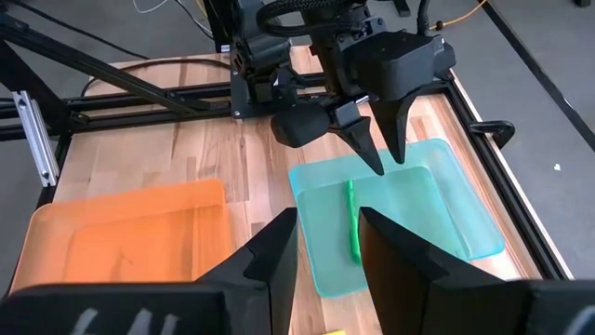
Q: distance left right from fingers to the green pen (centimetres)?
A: Right: 6.6 cm
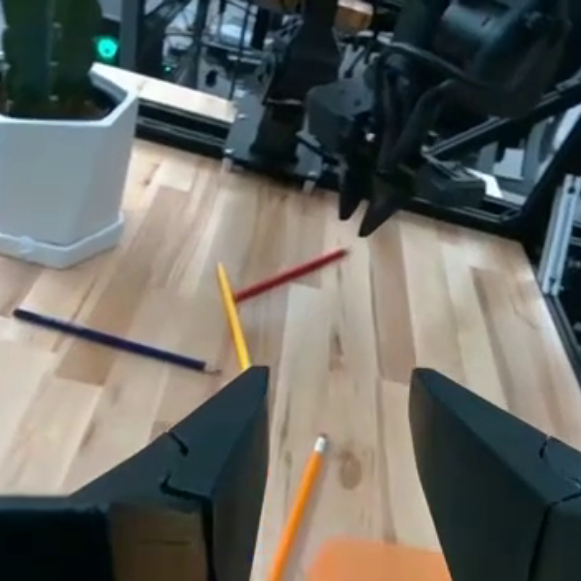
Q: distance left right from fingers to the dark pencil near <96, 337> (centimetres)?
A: Left: 17.8 cm
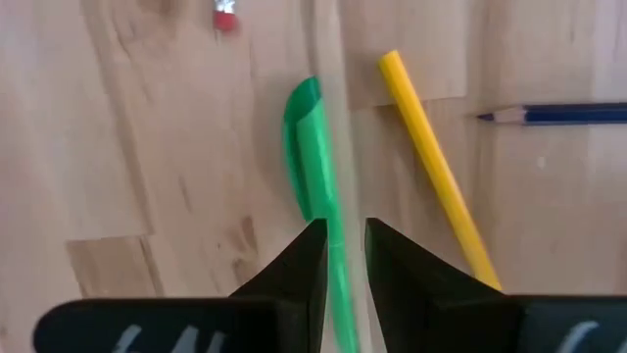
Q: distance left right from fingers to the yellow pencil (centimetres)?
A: Right: 1.5 cm
